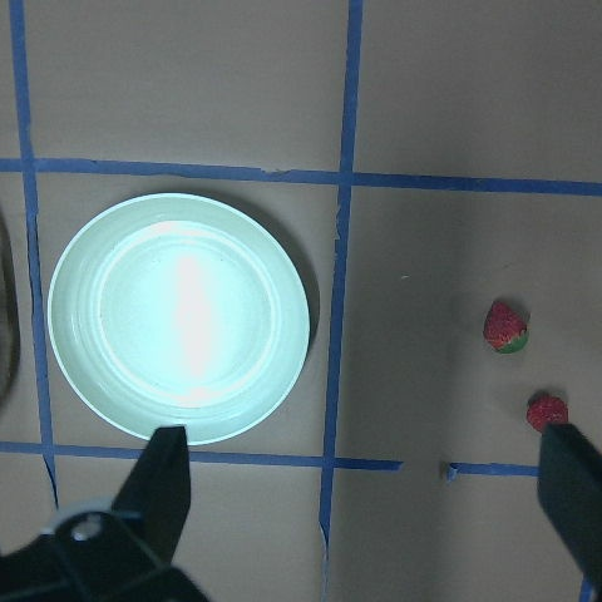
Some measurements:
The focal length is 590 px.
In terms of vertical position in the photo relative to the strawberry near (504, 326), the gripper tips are further down.
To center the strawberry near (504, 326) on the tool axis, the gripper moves 120 millimeters to the right and 41 millimeters down.
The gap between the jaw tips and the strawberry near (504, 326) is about 311 millimeters.
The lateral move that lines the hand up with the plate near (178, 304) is 130 millimeters to the left.
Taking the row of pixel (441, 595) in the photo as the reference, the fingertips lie above it.
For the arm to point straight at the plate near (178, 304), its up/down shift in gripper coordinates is 27 millimeters down.
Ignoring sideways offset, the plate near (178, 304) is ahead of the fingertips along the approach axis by 296 millimeters.
